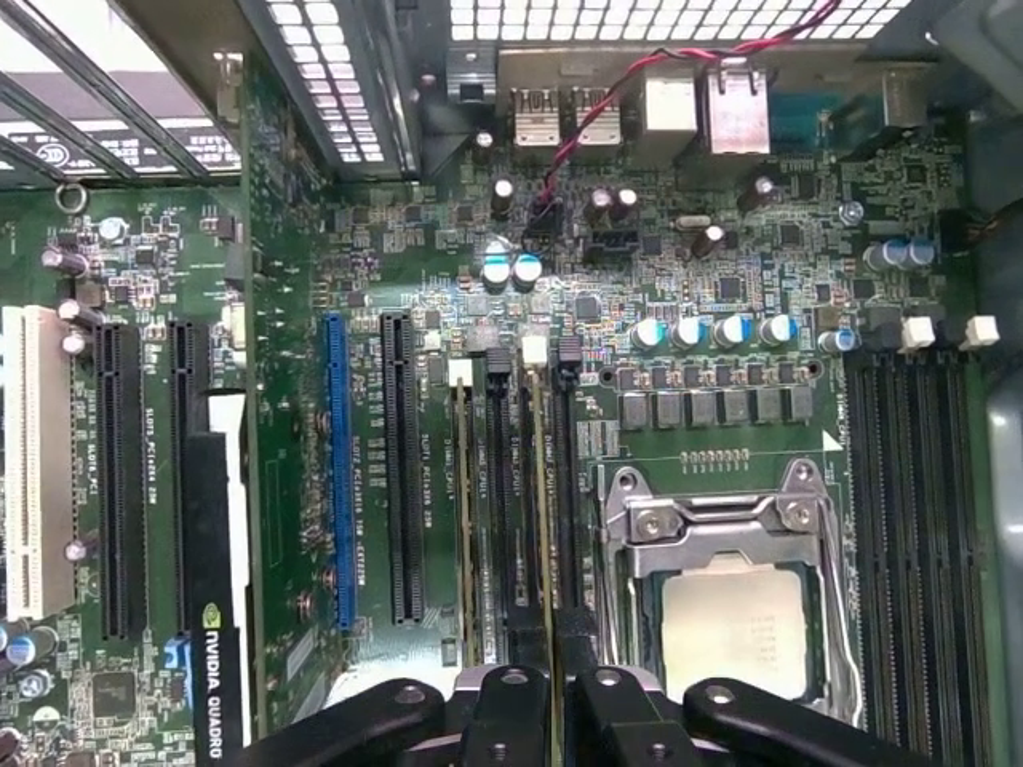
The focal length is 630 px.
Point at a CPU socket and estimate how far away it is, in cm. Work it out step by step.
Location: (726, 606)
Endpoints: (599, 600), (845, 591)
Apparent size = √((845 − 599)² + (600 − 591)²) = 246 px
Actual size ≈ 7.6 cm
Distance from the camera = focal length × actual size ÷ apparent size = 630 × 7.6 ÷ 246 = 19.5 cm
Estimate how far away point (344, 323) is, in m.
0.189
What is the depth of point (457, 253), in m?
0.194
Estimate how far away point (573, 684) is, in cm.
12.5
